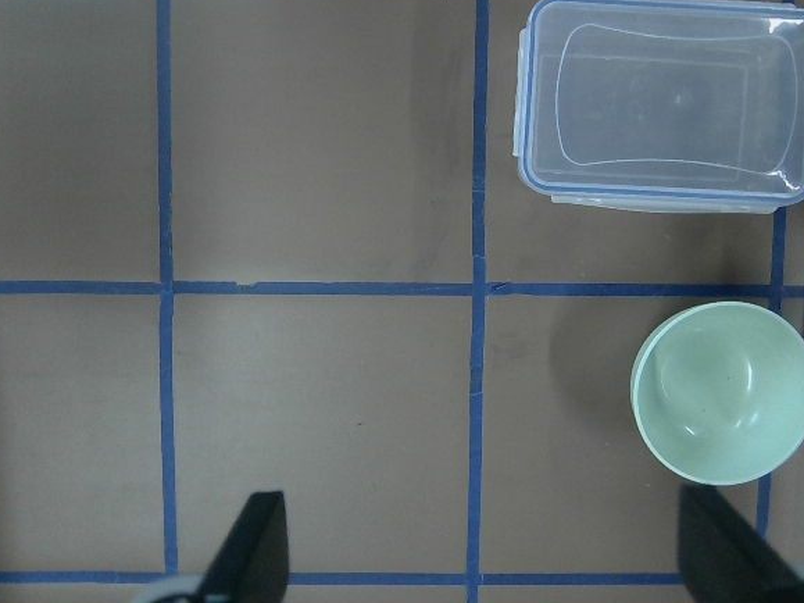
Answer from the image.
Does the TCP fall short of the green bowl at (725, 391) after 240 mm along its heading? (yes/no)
yes

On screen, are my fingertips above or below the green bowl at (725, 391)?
below

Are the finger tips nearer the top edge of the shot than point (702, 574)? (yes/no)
yes

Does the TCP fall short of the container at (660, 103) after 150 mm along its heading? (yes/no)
yes

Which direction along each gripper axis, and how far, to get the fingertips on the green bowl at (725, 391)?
right 222 mm / down 78 mm / forward 349 mm

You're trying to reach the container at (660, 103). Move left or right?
right

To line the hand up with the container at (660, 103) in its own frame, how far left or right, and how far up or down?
right 142 mm / up 138 mm

